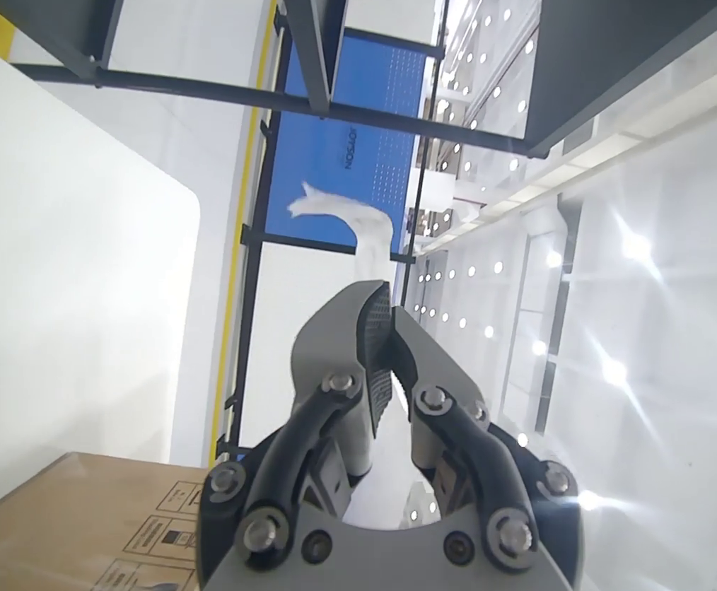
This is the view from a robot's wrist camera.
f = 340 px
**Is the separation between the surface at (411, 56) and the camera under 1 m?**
no

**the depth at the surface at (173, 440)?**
1.76 m

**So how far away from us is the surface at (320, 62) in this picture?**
0.40 m

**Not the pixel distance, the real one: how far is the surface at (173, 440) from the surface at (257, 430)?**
0.75 m

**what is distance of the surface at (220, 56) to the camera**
1.66 m

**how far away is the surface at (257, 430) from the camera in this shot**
2.44 m

